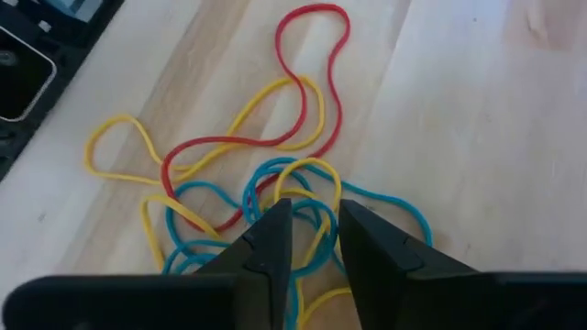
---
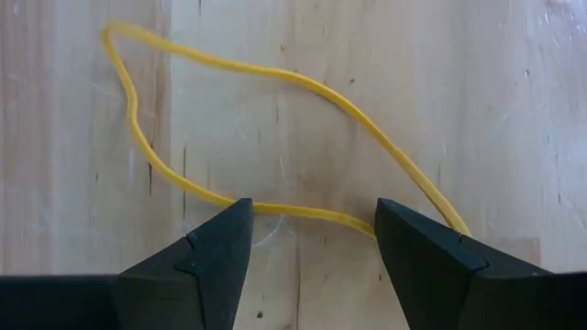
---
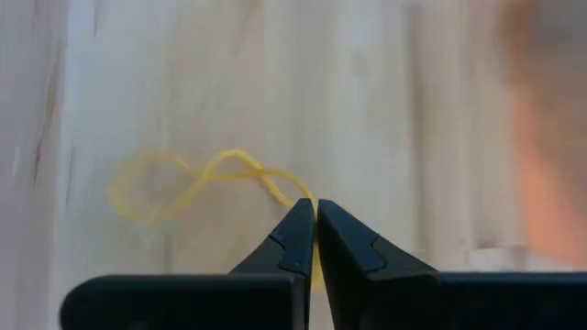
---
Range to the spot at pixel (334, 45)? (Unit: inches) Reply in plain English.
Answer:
The spot at pixel (334, 45) has a depth from the camera of 6.5in.
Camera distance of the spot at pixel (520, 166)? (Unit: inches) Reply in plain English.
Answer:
Along the camera's viewing axis, the spot at pixel (520, 166) is 7.6in out.
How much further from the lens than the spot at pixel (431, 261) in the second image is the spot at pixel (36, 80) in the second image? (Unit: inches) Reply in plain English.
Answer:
How much farther the spot at pixel (36, 80) in the second image is than the spot at pixel (431, 261) in the second image from the camera: 1.4in.
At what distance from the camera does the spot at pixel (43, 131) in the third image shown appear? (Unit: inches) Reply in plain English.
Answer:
From the lens, the spot at pixel (43, 131) in the third image shown is about 4.9in away.
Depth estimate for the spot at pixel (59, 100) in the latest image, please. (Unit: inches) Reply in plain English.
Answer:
The depth of the spot at pixel (59, 100) in the latest image is 5.0in.
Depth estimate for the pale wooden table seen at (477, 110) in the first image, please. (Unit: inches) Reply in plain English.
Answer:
The photo places the pale wooden table seen at (477, 110) in the first image at a depth of 4.9in.
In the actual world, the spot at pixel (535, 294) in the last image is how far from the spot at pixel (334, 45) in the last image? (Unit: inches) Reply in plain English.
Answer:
The 3D distance between the spot at pixel (535, 294) in the last image and the spot at pixel (334, 45) in the last image comes to 6.0in.
